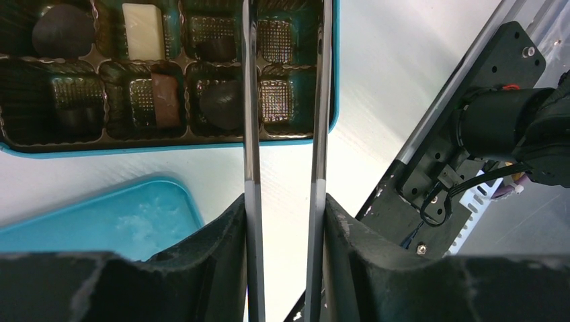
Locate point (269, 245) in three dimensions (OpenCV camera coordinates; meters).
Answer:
(-0.017, 0.071, 0.247)

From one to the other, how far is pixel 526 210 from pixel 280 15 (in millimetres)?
349

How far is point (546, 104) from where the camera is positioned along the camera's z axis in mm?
188

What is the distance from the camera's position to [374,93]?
9.93 inches

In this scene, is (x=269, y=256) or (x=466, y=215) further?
(x=466, y=215)

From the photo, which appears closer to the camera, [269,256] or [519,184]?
[269,256]

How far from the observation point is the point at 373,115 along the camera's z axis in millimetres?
256

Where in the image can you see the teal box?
[169, 148]

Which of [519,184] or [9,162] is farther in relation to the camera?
[519,184]

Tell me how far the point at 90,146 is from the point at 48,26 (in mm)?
66

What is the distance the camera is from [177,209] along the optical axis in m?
0.217

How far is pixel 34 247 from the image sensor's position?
7.61 inches

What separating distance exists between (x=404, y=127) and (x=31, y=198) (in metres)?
0.294

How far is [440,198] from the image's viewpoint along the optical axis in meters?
0.281

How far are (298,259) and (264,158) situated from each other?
0.097 metres

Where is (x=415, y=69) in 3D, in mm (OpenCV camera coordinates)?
(114, -84, 261)

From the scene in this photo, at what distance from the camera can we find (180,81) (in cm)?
17.0

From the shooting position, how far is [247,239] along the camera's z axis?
112 millimetres
